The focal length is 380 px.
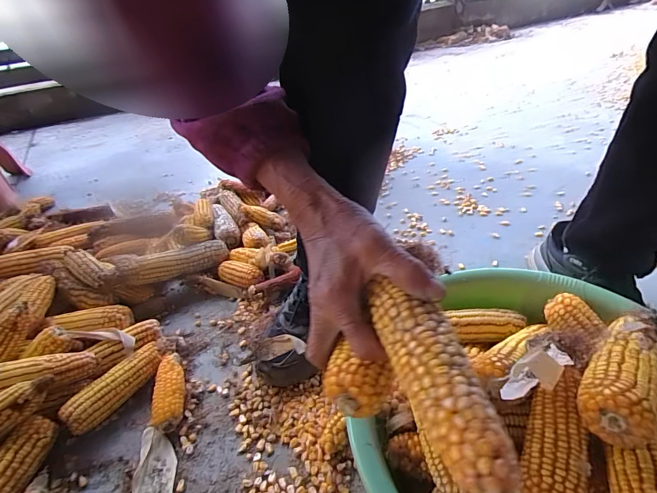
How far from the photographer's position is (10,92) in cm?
148.7

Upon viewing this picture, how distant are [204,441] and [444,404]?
0.38 meters

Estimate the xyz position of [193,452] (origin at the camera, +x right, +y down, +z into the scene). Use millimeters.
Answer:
(-162, 248, 460)

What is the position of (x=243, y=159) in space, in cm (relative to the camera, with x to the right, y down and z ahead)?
(-7.0, -7.2, 31.8)

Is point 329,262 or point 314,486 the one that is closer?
point 329,262

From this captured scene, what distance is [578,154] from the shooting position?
1.03 metres

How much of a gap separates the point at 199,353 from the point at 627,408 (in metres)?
0.52

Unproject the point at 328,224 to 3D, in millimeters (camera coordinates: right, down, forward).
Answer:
(0, -16, 284)

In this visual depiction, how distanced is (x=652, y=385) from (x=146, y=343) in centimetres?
58.2

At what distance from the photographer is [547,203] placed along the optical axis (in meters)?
0.83

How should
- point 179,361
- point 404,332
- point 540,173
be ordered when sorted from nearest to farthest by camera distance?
point 404,332
point 179,361
point 540,173

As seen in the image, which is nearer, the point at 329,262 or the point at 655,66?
the point at 329,262

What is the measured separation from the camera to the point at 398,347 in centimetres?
24.1

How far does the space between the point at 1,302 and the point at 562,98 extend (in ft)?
5.56

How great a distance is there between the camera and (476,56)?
223.4 cm

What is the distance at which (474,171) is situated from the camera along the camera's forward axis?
0.99 m

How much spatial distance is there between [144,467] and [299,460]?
0.18m

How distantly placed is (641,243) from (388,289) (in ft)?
1.27

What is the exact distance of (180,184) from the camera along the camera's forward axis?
3.496ft

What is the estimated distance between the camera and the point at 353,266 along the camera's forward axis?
0.898 ft

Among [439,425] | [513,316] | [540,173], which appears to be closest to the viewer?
[439,425]

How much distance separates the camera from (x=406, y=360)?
0.754 ft

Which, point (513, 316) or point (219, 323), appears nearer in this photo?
point (513, 316)
